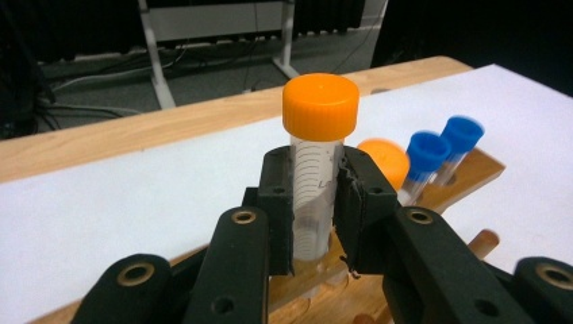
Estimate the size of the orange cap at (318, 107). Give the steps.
Real size ≈ 1.8 cm
Edges: (283, 107), (357, 107)
Size in pixels = 357 - 283 = 74 px
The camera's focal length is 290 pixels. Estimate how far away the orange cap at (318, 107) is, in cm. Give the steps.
Depth = focal length * real size / size in pixels = 290 * 1.8 / 74 = 7.1 cm
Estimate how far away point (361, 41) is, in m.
2.363
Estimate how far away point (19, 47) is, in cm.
110.4
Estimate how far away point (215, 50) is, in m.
1.993
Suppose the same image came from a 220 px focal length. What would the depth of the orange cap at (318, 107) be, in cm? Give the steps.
Depth = focal length * real size / size in pixels = 220 * 1.8 / 74 = 5.4 cm
